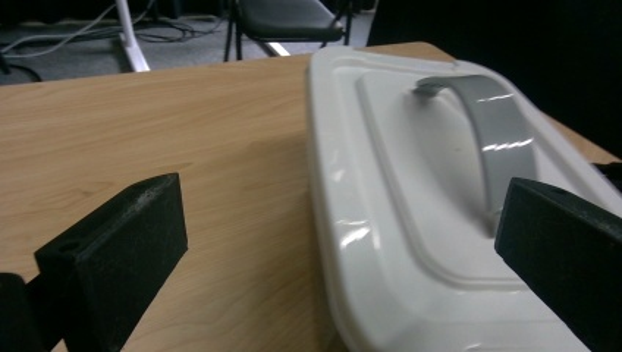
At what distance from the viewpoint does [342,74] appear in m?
0.236

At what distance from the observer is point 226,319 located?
226 millimetres

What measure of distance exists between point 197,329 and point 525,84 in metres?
1.308

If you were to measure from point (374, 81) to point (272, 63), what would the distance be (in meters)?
0.311

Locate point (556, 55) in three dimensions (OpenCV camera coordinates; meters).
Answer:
(0.800, -0.396, 1.029)

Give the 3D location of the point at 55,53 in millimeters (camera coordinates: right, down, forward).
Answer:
(-1221, -586, 1506)

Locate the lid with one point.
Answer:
(410, 198)

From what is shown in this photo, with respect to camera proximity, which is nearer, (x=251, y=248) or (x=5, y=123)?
(x=251, y=248)

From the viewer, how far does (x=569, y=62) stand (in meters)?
1.013

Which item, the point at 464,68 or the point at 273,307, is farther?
the point at 464,68

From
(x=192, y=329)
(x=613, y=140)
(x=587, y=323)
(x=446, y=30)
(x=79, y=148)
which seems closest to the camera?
(x=587, y=323)

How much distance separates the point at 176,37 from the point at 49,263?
2.083 metres

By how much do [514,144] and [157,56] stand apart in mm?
1836

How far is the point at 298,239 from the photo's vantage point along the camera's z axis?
0.928ft

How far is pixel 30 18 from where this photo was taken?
5.245 feet

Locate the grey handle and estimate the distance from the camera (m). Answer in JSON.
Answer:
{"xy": [487, 132], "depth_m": 0.167}

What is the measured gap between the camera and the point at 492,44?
44.64 inches

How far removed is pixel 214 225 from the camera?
0.280m

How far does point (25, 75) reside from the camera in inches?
53.08
